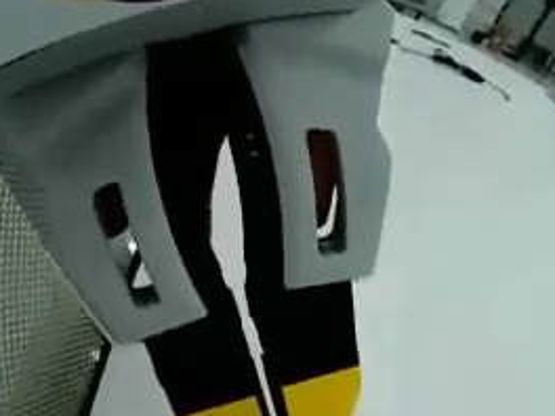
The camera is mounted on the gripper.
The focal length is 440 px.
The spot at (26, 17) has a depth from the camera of 6 cm.
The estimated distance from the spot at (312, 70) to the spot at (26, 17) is 5 cm.
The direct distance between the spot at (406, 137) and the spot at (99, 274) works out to 49 cm.
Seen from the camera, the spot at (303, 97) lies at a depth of 8 cm.
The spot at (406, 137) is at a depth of 53 cm.
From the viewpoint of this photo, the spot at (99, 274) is 9 cm away.
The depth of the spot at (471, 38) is 471 cm.
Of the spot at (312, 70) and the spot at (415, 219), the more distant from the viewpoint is the spot at (415, 219).
